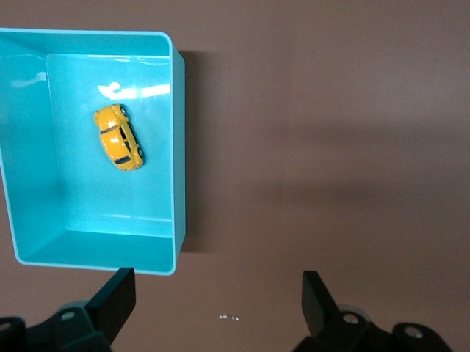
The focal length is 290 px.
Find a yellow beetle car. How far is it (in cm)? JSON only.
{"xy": [118, 138], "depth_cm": 43.2}
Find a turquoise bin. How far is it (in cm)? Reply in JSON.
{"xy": [82, 213], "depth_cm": 50.5}
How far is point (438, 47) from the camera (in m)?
0.41
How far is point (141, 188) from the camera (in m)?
0.49
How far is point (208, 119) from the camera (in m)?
0.45
